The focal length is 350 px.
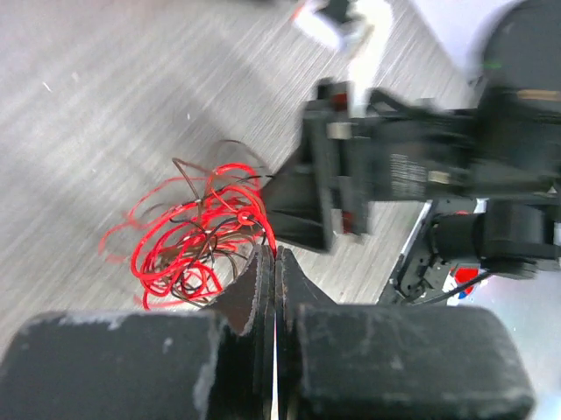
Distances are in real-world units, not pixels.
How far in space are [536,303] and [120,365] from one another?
714mm

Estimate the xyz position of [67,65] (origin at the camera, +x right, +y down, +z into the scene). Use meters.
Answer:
(-0.166, -0.114, 0.265)

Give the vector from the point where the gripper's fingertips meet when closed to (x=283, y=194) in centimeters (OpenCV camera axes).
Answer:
(0.5, -3.0, 8.3)

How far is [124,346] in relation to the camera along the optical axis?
32mm

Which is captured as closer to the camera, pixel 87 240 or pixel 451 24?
pixel 87 240

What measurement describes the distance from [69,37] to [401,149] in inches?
10.46

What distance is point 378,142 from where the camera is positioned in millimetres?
202

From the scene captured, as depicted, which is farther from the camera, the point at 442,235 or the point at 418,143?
the point at 442,235

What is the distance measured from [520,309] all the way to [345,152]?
0.54 metres

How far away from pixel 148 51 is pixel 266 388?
0.31 metres

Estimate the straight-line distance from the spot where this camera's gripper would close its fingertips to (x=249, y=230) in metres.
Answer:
0.12

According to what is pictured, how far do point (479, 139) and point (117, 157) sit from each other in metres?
0.25

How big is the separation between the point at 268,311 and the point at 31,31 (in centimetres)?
29.9

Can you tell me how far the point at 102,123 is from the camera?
0.897 feet

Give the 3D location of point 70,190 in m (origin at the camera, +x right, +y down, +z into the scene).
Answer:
(-0.160, -0.016, 0.258)

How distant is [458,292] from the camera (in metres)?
0.45

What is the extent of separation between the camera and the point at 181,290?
0.938 feet

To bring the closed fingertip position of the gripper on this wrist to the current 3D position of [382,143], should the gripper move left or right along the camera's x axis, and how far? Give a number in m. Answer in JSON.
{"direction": "right", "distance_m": 0.063}

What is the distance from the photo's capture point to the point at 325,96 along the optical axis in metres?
0.22

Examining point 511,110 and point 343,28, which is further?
point 343,28

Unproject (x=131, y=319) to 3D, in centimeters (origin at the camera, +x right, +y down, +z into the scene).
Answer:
(-1.5, 1.1, 3.4)

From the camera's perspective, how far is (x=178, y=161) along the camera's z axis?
0.30 metres

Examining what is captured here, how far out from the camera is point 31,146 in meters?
0.25

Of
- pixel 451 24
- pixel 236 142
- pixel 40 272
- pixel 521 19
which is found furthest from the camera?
pixel 451 24

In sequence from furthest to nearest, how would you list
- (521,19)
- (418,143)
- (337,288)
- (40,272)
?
(337,288) → (40,272) → (418,143) → (521,19)

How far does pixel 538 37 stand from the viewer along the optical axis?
13.1 centimetres

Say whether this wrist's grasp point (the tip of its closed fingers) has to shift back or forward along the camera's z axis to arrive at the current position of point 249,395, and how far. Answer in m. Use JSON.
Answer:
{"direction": "back", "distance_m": 0.093}
